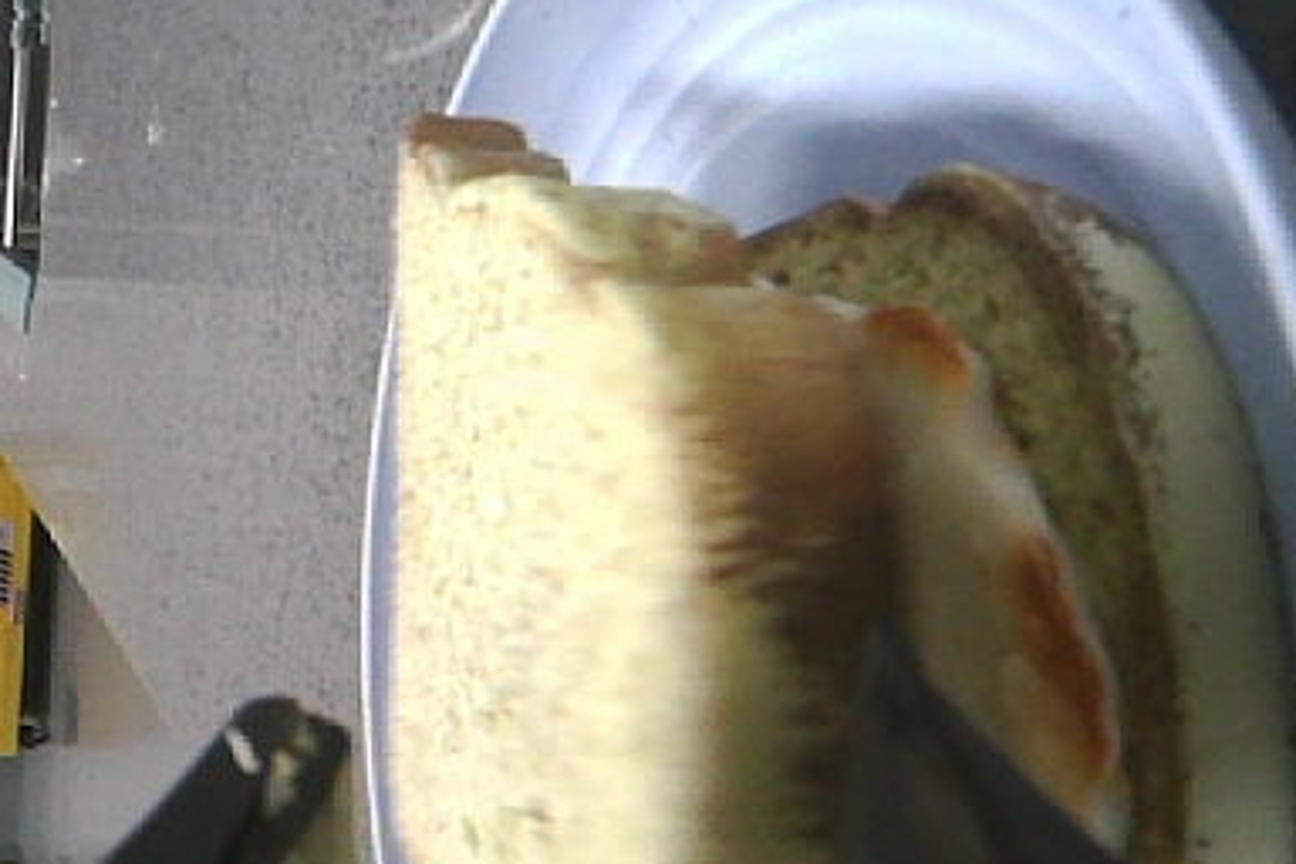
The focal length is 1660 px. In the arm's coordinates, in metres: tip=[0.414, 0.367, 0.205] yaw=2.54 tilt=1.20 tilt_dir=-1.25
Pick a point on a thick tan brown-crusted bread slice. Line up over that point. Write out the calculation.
Thick tan brown-crusted bread slice: pixel (642, 453)
Spot straight below the gripper: (1224, 798)
Gap right in the picture ≈ -0.013 m
Gap up in the picture ≈ 0.029 m
Picture right, in the arm's axes = (cos(yaw), sin(yaw)) = (cos(2.54), sin(2.54)) = (-0.824, 0.566)
Picture up, in the arm's axes = (-sin(yaw), cos(yaw)) = (-0.566, -0.824)
Move = gap right × picture right + gap up × picture up = -0.013 × (-0.824, 0.566) + 0.029 × (-0.566, -0.824) = (-0.006, -0.031) m
Goal = tip + move = (0.414, 0.367) + (-0.006, -0.031) = (0.408, 0.336) m
Distance to move = √((-0.006)² + (-0.031)²) = 0.032 m
Already lined up (within 0.02 m)? 0.032 ≥ 0.02, so no
